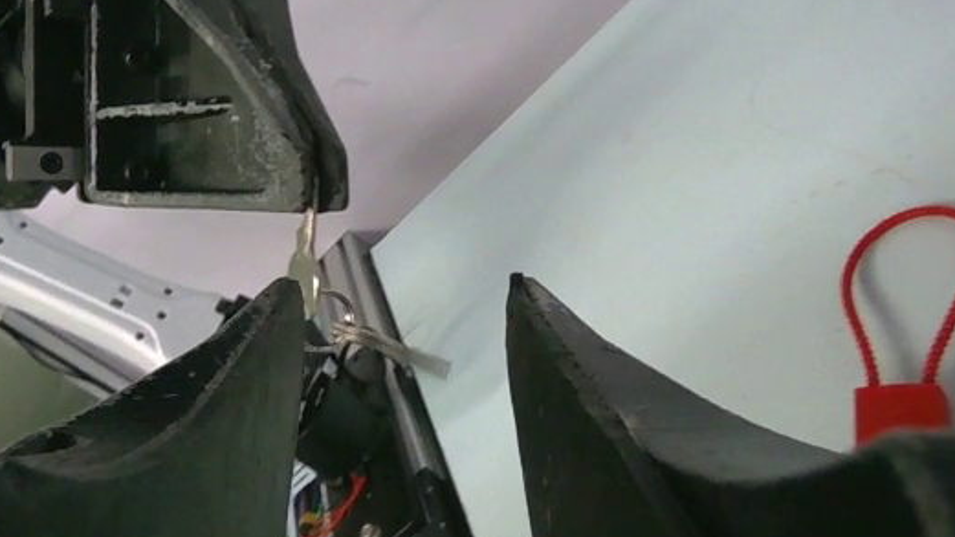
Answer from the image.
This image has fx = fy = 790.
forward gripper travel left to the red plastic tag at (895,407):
5.6 centimetres
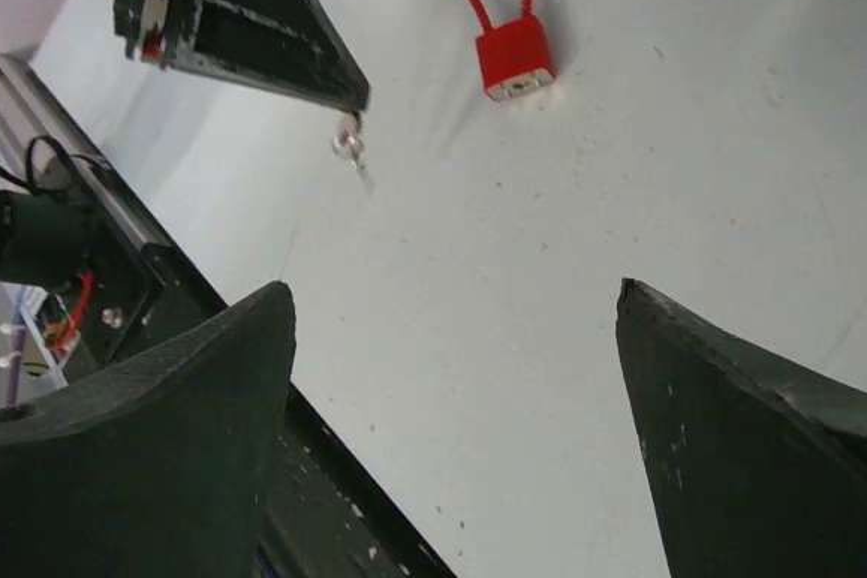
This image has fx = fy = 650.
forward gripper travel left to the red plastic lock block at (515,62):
17.0 centimetres
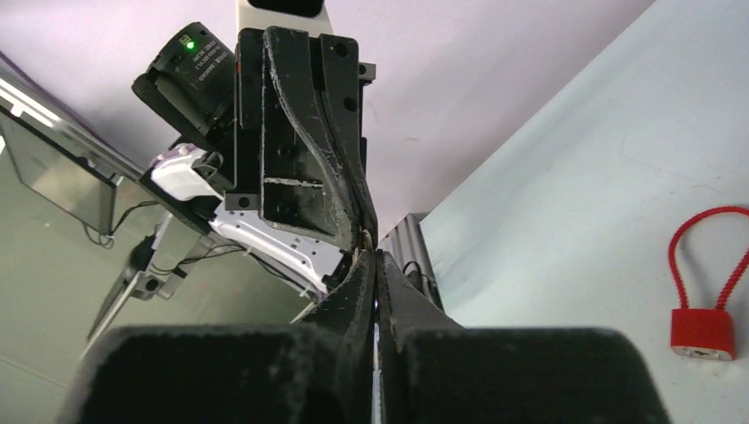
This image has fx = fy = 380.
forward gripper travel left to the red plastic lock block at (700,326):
2.6 centimetres
